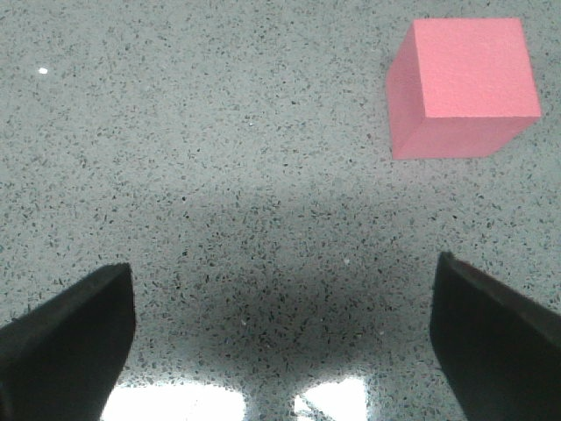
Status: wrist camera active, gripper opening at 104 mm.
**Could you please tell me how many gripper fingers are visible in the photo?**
Two gripper fingers

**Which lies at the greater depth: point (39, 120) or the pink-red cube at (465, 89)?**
point (39, 120)

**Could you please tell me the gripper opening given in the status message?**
The gripper opening is 104 mm.

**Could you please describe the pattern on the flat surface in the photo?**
The surface is covered in small dark speckles with a few pale spots.

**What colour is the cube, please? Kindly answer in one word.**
Pink

